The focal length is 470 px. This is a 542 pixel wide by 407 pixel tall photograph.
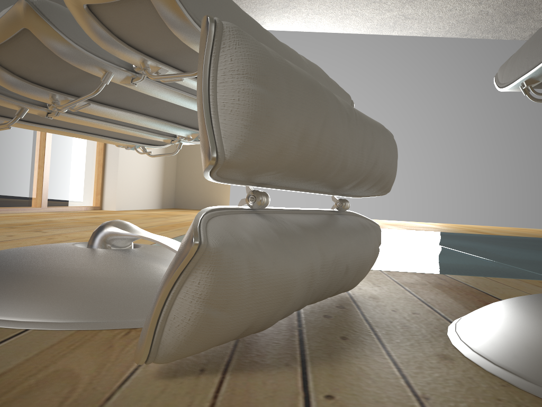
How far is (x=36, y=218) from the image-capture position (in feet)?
8.18

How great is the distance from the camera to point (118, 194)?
422 cm

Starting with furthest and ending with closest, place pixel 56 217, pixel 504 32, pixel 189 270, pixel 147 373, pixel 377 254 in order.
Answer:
pixel 504 32 → pixel 56 217 → pixel 377 254 → pixel 147 373 → pixel 189 270

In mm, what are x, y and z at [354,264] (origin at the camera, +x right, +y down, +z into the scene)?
(120, 108, 673)

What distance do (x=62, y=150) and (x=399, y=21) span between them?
4.25 metres

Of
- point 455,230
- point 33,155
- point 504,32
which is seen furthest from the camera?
point 504,32

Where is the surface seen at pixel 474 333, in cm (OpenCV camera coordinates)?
(23, 17, 54)

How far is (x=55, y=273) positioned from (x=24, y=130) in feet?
8.88

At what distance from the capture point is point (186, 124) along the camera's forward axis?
0.83 m

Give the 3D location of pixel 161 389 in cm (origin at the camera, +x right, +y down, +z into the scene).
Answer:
(-9, 16, 37)

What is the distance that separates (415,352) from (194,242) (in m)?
0.30

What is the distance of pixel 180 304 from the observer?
1.25ft

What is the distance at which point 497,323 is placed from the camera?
1.75ft

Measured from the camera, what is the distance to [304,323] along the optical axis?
61 centimetres

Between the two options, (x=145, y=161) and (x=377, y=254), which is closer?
(x=377, y=254)

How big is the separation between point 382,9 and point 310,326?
5491 mm

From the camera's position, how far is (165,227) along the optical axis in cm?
231

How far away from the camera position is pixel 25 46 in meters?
0.52

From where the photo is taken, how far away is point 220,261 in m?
0.38

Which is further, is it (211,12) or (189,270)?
(211,12)

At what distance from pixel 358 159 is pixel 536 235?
154 inches

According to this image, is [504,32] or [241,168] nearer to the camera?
[241,168]

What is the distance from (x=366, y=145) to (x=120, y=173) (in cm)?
391
